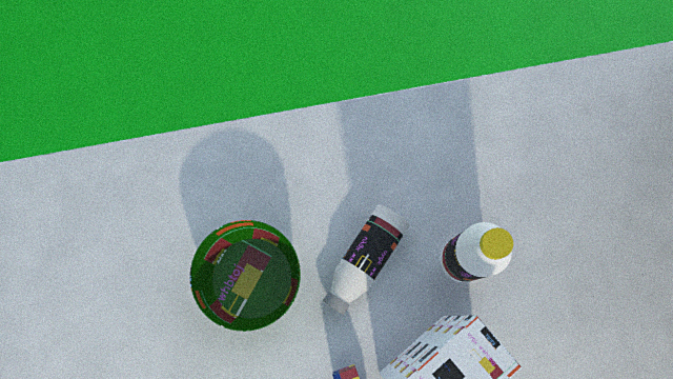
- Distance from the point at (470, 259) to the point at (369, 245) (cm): 13.5
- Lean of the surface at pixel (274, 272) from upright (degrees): 90
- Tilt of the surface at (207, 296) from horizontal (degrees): 72
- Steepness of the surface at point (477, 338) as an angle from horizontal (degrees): 0
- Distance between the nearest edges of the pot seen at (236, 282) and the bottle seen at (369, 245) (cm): 3.3
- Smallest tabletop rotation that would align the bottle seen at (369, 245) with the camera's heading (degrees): 33
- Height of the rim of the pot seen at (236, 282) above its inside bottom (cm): 6.1
